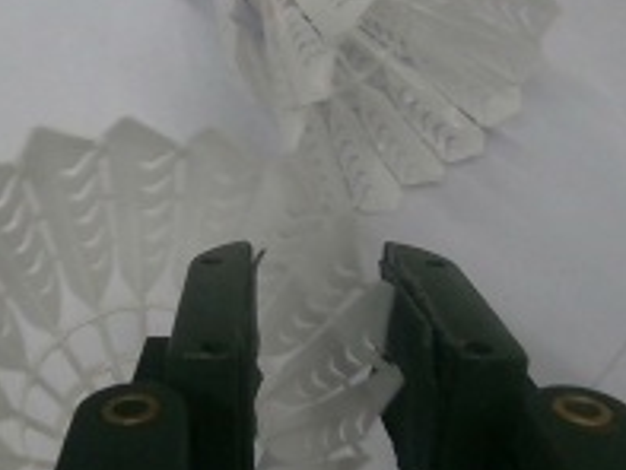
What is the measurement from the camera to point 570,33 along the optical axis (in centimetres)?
18.4

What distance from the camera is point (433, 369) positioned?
0.270 ft

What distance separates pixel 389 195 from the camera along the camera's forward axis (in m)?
0.169

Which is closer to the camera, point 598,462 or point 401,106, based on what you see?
point 598,462

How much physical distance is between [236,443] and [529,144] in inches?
4.83

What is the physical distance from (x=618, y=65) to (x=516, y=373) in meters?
0.129

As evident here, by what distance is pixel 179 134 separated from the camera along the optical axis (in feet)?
0.592

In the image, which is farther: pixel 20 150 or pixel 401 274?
pixel 20 150

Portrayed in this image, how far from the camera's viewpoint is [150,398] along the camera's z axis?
72 mm

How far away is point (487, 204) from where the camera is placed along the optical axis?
16.6 cm

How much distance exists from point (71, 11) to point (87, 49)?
0.62 inches

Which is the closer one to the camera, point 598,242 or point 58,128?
point 598,242

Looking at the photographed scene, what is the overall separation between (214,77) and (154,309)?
6.6cm

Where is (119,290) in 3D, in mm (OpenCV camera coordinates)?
(-46, 13, 160)

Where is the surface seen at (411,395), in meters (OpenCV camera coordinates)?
(0.013, 0.021, 0.090)

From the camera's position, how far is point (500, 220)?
164mm

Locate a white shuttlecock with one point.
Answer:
(68, 319)

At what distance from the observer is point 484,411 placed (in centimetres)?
7.6
